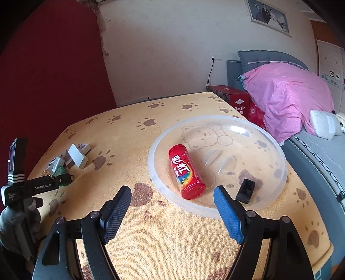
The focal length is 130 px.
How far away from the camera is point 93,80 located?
93.5 centimetres

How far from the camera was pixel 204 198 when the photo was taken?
169 millimetres

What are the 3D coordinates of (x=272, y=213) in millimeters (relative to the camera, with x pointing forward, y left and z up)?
(127, -132, -82)

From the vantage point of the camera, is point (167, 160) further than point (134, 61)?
No

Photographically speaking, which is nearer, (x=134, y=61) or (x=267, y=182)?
(x=267, y=182)

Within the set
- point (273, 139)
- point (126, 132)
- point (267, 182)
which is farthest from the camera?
point (126, 132)

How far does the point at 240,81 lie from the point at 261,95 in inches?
15.33

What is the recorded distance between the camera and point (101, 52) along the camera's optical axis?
1094mm

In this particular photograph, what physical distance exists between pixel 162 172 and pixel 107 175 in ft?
0.354

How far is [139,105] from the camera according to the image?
0.508 m

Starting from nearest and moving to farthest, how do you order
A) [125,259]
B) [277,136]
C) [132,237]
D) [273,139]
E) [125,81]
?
1. [125,259]
2. [132,237]
3. [273,139]
4. [277,136]
5. [125,81]

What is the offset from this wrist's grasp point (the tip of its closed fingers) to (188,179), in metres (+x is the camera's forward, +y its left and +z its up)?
(0.033, -0.018, 0.002)

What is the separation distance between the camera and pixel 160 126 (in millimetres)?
343

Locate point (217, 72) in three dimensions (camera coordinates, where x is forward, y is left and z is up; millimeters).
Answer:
(1454, -569, 1041)

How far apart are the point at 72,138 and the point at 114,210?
19.28 inches

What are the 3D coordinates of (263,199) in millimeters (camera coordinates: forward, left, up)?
(148, -126, -66)

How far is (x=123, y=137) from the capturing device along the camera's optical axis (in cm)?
32.6

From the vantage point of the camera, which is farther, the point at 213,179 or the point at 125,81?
the point at 125,81

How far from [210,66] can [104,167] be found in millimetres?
1734

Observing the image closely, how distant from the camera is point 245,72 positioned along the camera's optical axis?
4.088 feet

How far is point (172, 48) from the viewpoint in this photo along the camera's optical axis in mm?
1248

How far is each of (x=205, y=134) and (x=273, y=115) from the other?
102.1 cm

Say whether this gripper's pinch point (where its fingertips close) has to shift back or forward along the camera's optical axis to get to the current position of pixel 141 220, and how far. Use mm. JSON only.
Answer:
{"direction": "forward", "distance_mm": 27}

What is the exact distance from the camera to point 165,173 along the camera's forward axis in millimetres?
216

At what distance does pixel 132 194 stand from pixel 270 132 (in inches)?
48.10

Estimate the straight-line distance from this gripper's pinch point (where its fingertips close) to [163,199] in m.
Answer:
0.060

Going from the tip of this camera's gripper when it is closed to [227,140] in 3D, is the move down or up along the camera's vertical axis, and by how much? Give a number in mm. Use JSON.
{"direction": "up", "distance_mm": 60}
